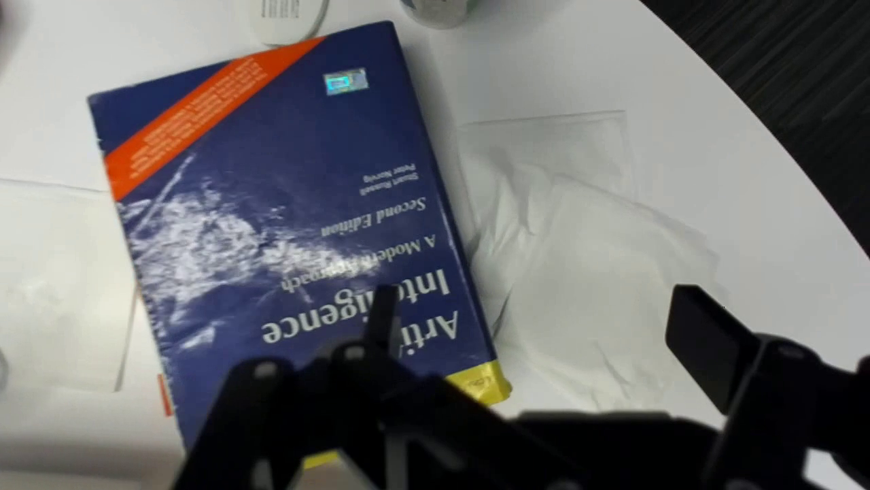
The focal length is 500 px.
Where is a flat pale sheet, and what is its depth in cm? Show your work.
Location: (60, 286)
Edges: (68, 186), (68, 387)
Size in the image = 387 - 186 = 201 px
Physical size ≈ 12.8 cm
Depth = focal length × physical size / size in the image = 500 × 12.8 / 201 = 31.8 cm
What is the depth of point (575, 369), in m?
0.346
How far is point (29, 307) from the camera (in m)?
0.315
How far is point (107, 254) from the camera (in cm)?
32.0
